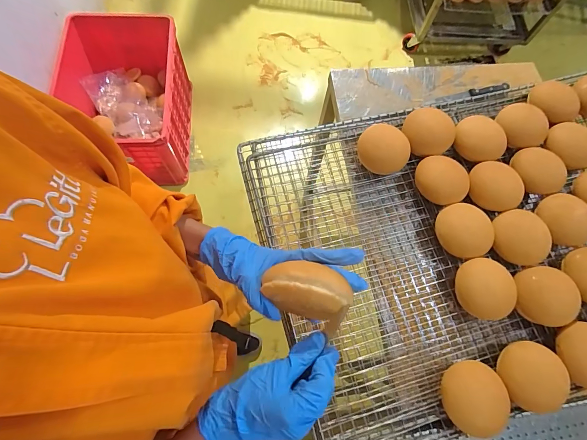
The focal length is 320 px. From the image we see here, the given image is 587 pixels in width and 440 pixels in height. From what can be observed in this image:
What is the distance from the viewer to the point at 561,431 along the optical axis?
1.667ft

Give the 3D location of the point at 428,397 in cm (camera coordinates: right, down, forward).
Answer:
(21.5, 28.2, 50.6)

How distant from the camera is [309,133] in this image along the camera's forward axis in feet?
2.106

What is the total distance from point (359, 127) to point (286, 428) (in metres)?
0.550

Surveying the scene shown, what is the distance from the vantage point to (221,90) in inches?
68.17

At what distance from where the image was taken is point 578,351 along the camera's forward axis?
0.485 m

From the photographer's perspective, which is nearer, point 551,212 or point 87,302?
point 87,302

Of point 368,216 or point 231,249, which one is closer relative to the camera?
point 231,249

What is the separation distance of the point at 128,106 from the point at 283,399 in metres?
1.585

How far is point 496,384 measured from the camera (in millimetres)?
473

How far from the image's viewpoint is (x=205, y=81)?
1733 millimetres

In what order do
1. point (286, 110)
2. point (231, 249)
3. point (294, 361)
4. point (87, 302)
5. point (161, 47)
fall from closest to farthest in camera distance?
1. point (87, 302)
2. point (294, 361)
3. point (231, 249)
4. point (161, 47)
5. point (286, 110)

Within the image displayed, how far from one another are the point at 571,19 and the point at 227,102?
217.9 centimetres

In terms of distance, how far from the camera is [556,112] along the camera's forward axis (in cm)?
66.0

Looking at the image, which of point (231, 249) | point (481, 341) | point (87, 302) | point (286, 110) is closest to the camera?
point (87, 302)

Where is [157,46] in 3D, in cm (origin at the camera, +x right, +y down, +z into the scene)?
(-61.6, -78.5, 143.7)

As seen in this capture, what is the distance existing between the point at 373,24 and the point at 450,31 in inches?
17.70

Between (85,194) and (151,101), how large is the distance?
1444 mm

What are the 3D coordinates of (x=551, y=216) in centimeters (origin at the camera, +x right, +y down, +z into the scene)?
(46.0, -0.6, 56.8)

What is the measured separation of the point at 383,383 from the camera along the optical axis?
20.15 inches

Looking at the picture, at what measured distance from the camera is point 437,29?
5.618ft

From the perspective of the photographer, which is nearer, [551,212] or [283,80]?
[551,212]

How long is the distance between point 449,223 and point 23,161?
57.8 centimetres
